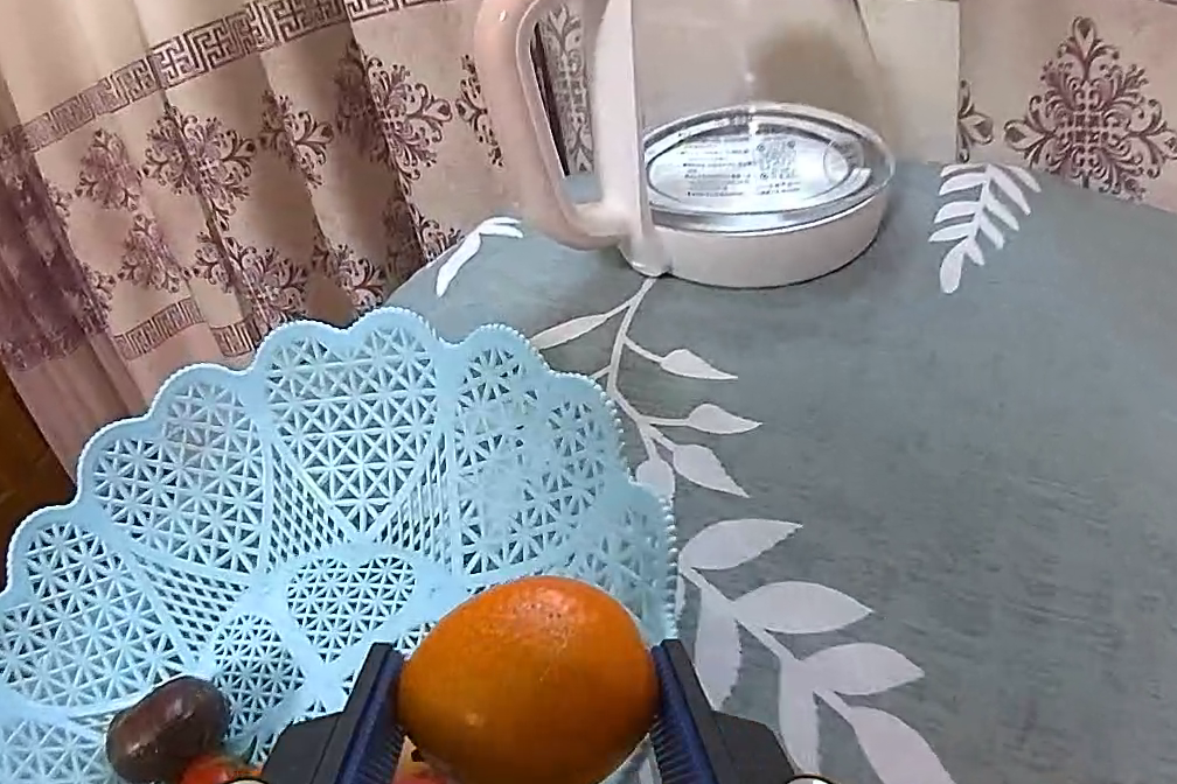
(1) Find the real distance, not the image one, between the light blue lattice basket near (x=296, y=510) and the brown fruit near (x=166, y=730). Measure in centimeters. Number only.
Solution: 9.8
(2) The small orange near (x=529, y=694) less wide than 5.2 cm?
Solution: Yes
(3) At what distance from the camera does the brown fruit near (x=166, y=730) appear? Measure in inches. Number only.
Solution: 6.7
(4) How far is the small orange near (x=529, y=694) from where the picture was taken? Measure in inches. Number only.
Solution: 4.0
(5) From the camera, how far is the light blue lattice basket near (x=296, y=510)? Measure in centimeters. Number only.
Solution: 24.7
